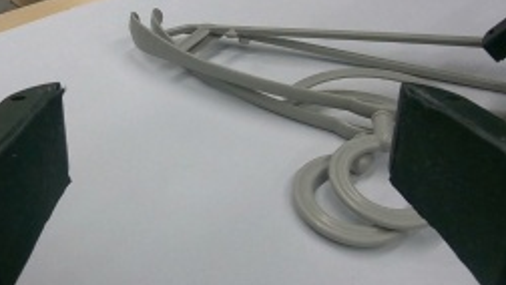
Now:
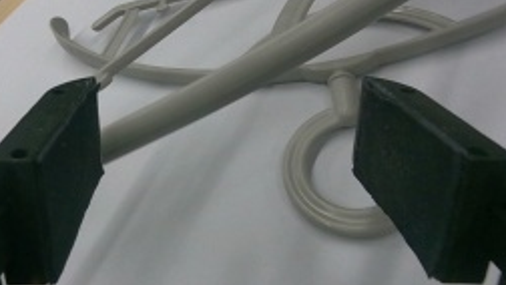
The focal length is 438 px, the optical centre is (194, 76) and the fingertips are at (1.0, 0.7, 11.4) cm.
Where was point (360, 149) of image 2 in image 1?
[398, 158]
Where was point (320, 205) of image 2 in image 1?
[325, 218]
